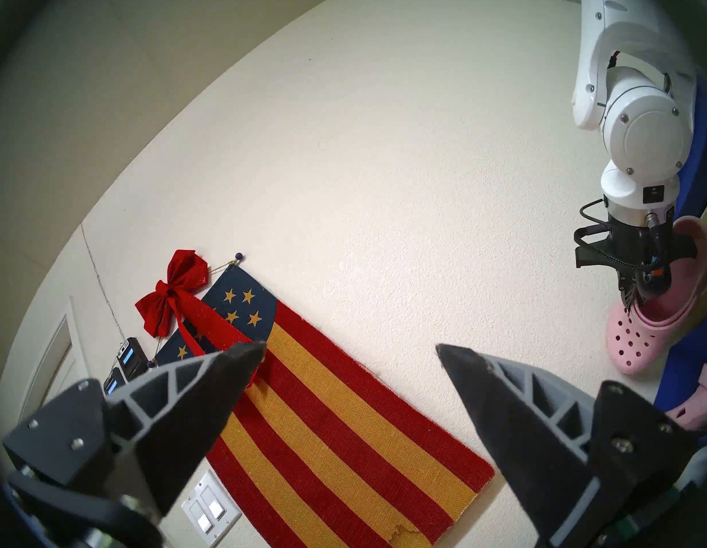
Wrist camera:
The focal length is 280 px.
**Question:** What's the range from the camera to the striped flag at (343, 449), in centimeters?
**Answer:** 44.3

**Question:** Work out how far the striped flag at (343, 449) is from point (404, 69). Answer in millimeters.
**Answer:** 1152

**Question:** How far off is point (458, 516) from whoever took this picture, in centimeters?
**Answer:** 33.6

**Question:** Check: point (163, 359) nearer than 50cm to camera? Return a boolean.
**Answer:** False

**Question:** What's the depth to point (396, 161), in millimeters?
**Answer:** 720

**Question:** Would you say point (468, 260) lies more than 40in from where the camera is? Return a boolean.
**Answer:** False

